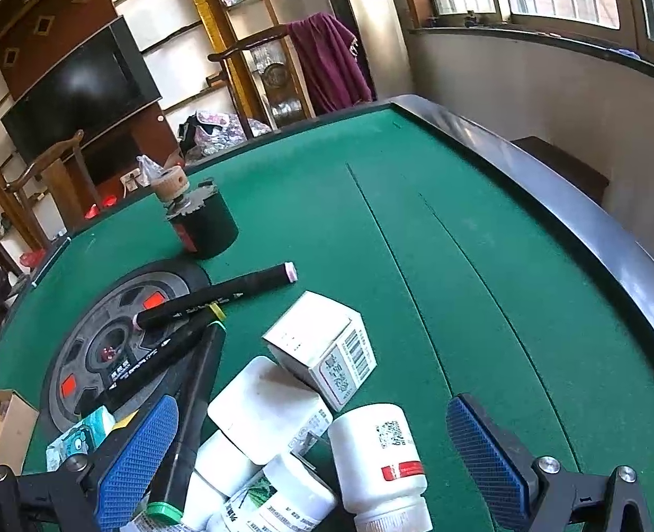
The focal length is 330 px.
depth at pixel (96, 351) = 0.25 meters
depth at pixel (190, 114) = 1.89 meters
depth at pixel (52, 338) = 0.30 meters
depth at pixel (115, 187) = 2.01 meters
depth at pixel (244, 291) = 0.25 meters
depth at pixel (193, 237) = 0.29 meters
